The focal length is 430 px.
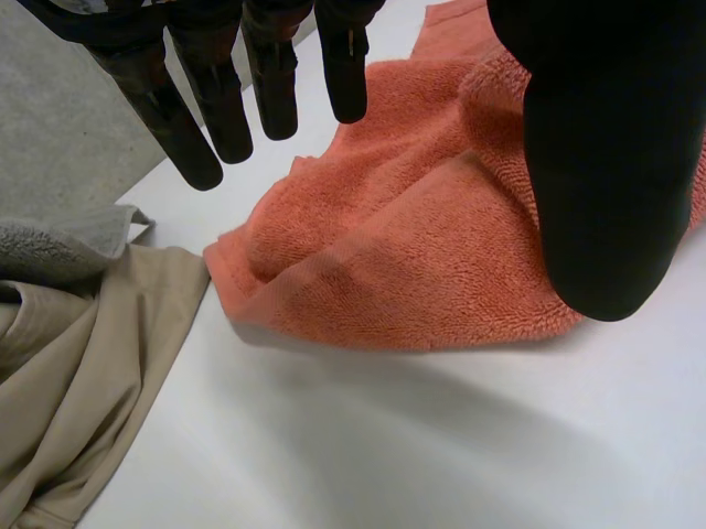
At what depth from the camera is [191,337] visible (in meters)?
0.29

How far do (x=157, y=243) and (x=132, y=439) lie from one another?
22.7 centimetres

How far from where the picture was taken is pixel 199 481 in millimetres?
222

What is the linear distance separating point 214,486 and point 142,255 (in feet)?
0.62

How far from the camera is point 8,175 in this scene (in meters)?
0.51

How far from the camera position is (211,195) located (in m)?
0.46

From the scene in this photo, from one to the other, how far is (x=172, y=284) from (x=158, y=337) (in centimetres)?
4.0

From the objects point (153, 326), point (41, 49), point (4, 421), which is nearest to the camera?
point (4, 421)

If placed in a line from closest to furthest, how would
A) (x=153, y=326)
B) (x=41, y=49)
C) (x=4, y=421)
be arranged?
(x=4, y=421) < (x=153, y=326) < (x=41, y=49)

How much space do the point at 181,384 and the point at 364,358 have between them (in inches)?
4.64

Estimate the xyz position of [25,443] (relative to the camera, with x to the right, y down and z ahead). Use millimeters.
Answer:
(-169, 91, 222)

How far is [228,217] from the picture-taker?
0.41 m

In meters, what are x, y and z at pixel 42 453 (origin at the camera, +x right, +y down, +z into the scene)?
(-0.163, 0.097, 0.224)

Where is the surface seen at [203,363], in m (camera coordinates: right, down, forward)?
(-0.095, 0.060, 0.274)

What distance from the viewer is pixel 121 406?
26.2cm

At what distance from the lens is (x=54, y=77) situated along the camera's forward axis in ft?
1.72

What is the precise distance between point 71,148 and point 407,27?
458 millimetres

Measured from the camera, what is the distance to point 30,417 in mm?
222

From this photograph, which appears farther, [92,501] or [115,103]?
[115,103]

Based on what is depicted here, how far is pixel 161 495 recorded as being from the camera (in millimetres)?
221

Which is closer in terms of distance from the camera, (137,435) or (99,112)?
(137,435)
